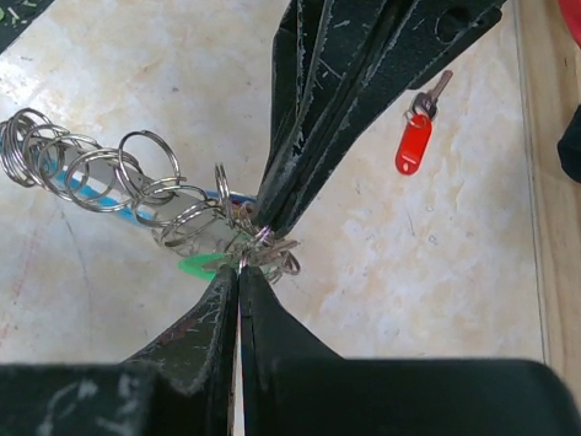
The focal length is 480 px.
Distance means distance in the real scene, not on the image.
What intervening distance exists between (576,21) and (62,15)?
14.41 inches

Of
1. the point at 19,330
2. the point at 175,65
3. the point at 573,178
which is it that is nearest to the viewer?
the point at 19,330

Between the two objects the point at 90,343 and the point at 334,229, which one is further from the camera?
the point at 334,229

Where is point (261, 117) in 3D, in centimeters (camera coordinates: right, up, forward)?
(-2.0, 6.9, 32.8)

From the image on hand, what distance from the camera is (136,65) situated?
292 millimetres

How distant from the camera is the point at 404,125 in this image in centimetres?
37.9

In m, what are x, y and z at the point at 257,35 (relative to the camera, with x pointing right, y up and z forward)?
(-0.023, 0.125, 0.326)

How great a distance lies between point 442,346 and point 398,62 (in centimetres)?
32.0

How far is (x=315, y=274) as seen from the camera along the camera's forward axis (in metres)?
0.349

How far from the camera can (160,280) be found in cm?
30.2

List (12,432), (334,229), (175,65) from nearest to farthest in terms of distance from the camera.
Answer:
(12,432) → (175,65) → (334,229)

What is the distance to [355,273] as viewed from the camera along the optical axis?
14.31 inches

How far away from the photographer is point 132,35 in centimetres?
29.1

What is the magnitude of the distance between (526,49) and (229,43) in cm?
26.3

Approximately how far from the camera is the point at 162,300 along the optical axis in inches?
11.91

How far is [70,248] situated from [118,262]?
0.029 meters

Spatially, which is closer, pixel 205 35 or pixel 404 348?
pixel 205 35

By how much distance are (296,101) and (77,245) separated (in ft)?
0.598

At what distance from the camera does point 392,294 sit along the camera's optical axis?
0.378 metres

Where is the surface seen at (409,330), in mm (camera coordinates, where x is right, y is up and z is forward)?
(93, -89, 386)

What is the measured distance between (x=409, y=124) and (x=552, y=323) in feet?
0.729

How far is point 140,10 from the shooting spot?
11.52 inches
